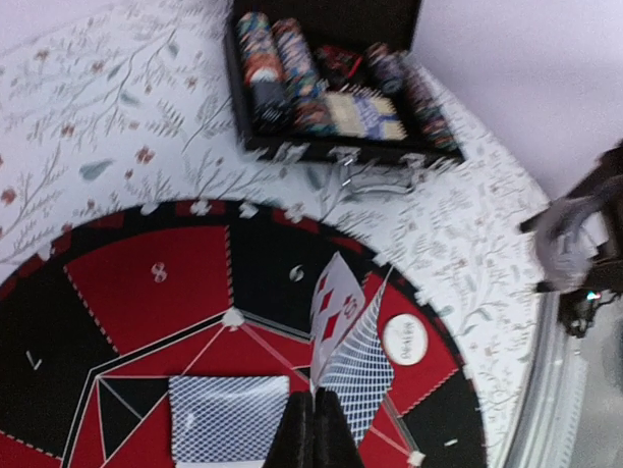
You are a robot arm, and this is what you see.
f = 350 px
[request] How far off is the point at (x=228, y=238) from whoever took this picture?
[reply] 0.273 metres.
[request] Which is closest to the camera between the point at (x=166, y=163) and the point at (x=438, y=66)?
[reply] The point at (x=166, y=163).
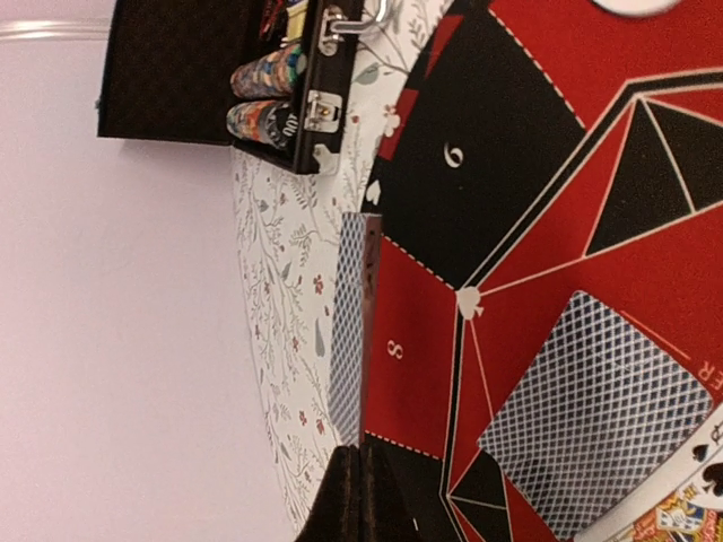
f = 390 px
[request] How far off is the point at (x=111, y=197) from whoever took this picture?
[reply] 0.450 metres.
[request] Which is closest to the camera between the point at (x=525, y=188) and the point at (x=233, y=365)?
[reply] The point at (x=525, y=188).
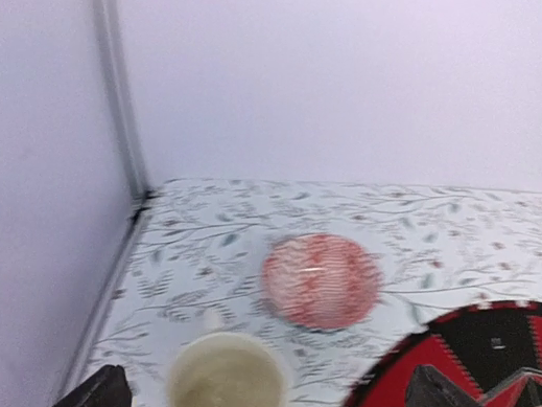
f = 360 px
[request] How far off is the point at (x=147, y=294) from whoever took this picture?
[reply] 0.381 metres.
[request] Which is closest to the camera between the point at (x=378, y=314) and the point at (x=225, y=382)?
[reply] The point at (x=225, y=382).
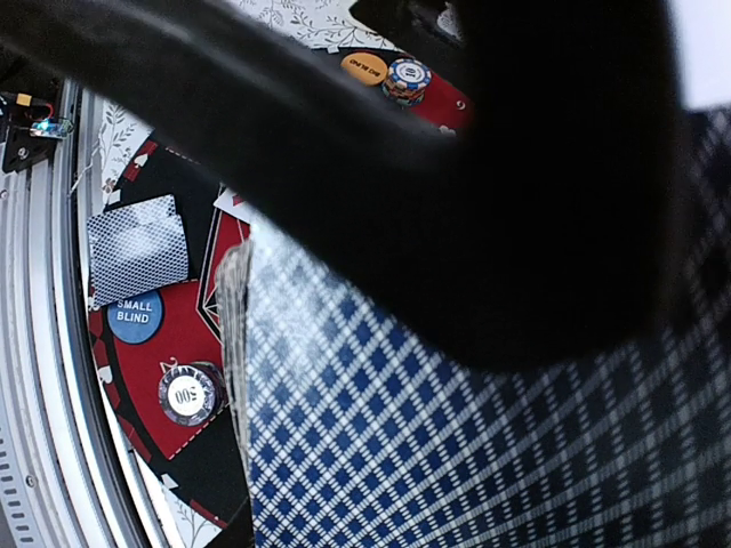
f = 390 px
[request] How far off is the point at (x=191, y=497) from whoever took this picture?
[reply] 0.229 metres.
[request] Which is closest to the camera between the point at (x=191, y=187) and the point at (x=169, y=402)?
[reply] The point at (x=169, y=402).
